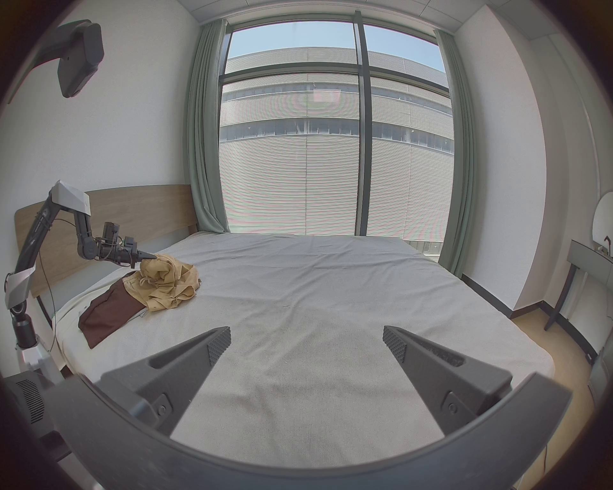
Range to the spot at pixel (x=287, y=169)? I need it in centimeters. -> Estimated at 143.0 cm.
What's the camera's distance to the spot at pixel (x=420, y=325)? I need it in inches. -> Estimated at 16.1 in.
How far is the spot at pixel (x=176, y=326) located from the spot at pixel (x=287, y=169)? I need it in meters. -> They're about 1.416 m apart.
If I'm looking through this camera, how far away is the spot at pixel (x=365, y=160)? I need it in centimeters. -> Its depth is about 127.5 cm.
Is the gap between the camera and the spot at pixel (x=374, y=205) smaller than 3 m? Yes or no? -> yes
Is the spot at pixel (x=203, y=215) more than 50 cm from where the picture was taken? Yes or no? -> yes
